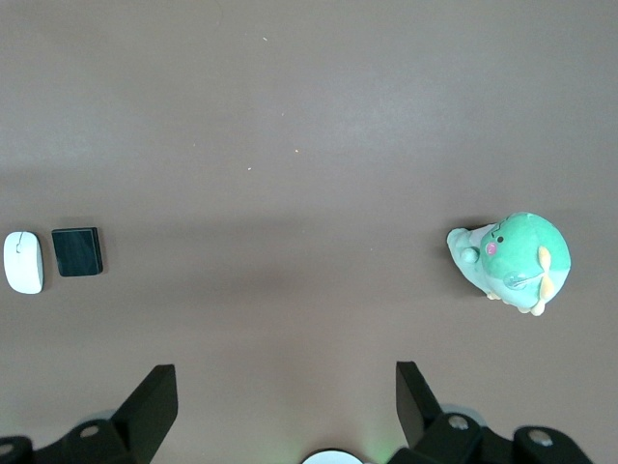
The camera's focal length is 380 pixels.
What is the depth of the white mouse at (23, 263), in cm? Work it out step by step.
True span: about 11.2 cm
Edge pixels: (23, 231), (23, 293)
Apparent span = 293 - 231 = 62 px
Depth = focal length * true span / apparent span = 380 * 11.2 / 62 = 68.6 cm
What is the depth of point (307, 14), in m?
0.56
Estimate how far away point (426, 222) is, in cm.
62.0
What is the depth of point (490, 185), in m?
0.60
